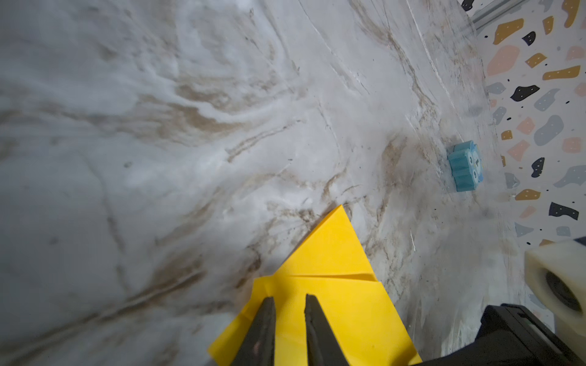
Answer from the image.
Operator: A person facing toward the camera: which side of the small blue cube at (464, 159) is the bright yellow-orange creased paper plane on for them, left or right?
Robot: Right.
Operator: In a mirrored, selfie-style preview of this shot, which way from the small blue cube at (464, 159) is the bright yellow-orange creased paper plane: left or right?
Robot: Right.
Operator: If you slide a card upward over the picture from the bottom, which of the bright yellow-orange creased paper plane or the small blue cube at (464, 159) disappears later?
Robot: The small blue cube.
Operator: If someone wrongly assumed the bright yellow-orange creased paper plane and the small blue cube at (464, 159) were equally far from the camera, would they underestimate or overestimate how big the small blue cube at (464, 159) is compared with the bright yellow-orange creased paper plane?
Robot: Underestimate.
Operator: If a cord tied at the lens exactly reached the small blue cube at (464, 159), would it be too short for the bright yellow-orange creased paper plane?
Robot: No.
